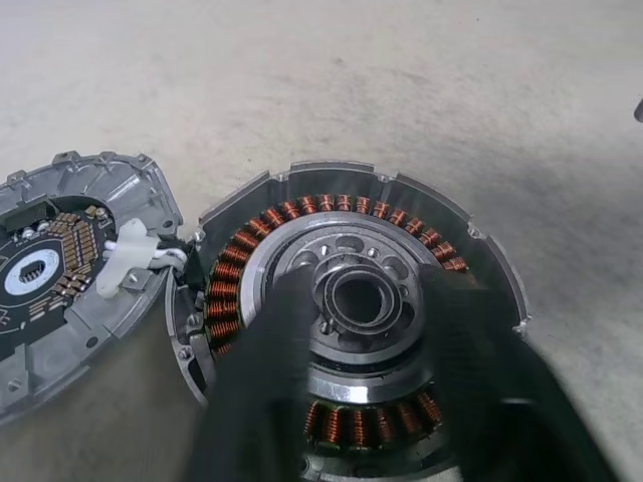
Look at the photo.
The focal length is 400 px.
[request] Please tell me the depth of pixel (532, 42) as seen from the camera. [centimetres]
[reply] About 27.4 centimetres.
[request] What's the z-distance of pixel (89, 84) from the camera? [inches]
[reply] 7.7 inches.
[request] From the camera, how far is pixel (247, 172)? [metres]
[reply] It's 0.167 metres away.
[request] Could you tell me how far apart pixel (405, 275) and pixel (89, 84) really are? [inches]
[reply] I'd say 7.3 inches.
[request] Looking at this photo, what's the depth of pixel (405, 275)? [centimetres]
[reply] Somewhere near 10.9 centimetres.
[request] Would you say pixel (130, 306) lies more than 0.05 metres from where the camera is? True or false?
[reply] True.
